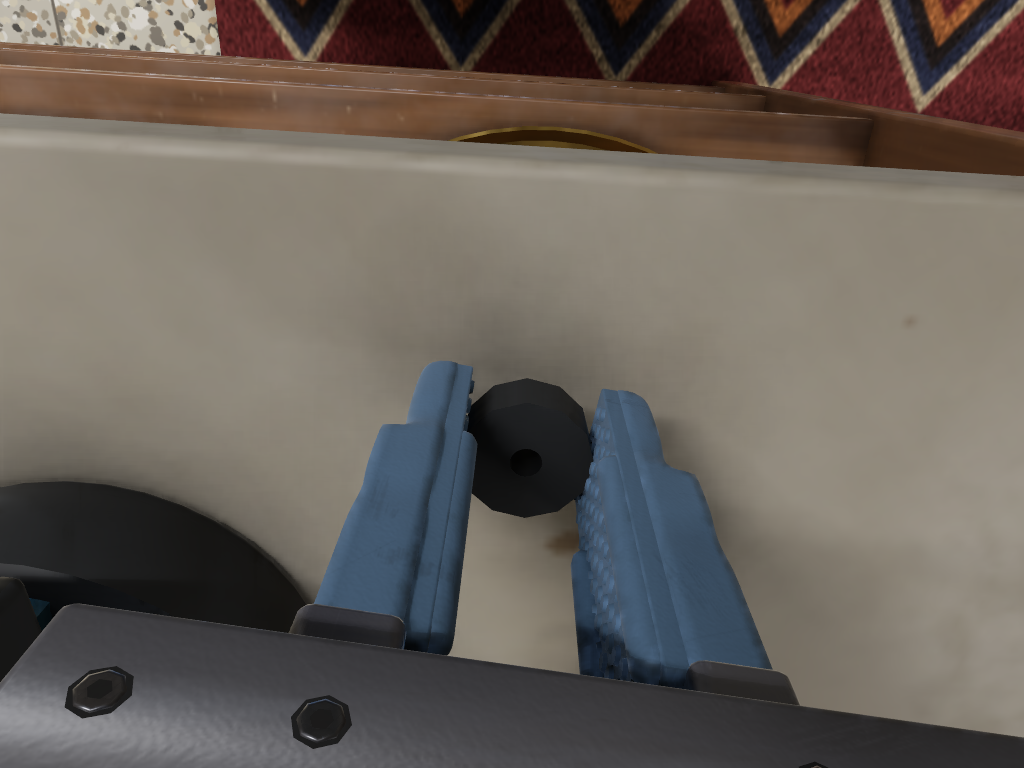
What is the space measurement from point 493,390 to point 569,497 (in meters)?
0.03

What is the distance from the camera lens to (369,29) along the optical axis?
2.768ft

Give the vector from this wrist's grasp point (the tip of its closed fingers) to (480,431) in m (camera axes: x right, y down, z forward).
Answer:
(-0.009, -0.001, -0.014)

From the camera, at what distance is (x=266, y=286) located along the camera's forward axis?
159 millimetres

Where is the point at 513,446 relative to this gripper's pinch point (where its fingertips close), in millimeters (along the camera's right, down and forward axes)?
(-3, 2, -13)

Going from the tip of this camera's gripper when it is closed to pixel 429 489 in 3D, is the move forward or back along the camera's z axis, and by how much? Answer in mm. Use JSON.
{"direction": "back", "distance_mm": 50}

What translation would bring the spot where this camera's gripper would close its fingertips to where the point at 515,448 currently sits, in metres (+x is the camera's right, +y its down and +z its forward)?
(-0.002, 0.003, -0.013)

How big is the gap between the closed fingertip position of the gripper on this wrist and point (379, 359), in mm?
41

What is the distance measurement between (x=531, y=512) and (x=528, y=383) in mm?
28

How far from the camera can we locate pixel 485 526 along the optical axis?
188mm

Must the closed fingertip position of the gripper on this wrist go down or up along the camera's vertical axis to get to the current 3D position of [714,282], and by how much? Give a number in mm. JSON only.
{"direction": "up", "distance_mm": 34}

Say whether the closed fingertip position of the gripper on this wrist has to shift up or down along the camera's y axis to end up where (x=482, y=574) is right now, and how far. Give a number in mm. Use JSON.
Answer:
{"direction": "down", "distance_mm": 43}

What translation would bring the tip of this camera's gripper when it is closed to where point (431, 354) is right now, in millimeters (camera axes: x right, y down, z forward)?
(-22, -18, 12)

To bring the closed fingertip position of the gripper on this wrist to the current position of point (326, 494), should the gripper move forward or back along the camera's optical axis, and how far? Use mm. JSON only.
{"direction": "forward", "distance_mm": 31}

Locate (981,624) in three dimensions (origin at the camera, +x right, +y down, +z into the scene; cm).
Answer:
(13.6, 7.0, 20.0)

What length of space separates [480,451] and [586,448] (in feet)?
0.07

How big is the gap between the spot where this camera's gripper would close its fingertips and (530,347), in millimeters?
22

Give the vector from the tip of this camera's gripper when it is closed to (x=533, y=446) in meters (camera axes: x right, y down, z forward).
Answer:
(0.001, 0.002, -0.013)

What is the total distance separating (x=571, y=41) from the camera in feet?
2.77

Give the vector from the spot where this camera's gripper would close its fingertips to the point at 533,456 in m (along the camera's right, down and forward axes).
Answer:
(0.002, 0.005, -0.004)
